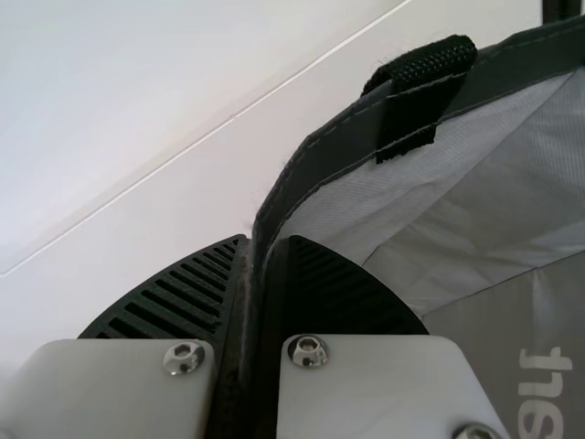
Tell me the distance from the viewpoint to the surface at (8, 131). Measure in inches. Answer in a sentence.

From the viewpoint of this photo, the surface at (8, 131) is 13.8 inches away.

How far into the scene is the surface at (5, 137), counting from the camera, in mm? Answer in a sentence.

The surface at (5, 137) lies at roughly 354 millimeters from the camera.

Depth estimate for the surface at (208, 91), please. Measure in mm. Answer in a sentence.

The distance between the lens and the surface at (208, 91) is 354 millimeters.

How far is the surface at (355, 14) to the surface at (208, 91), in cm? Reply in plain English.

Straight-line distance, the surface at (355, 14) to the surface at (208, 91): 15.9 centimeters.

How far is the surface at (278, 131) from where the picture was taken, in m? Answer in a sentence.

The depth of the surface at (278, 131) is 0.388 meters.

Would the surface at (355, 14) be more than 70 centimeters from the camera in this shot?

no

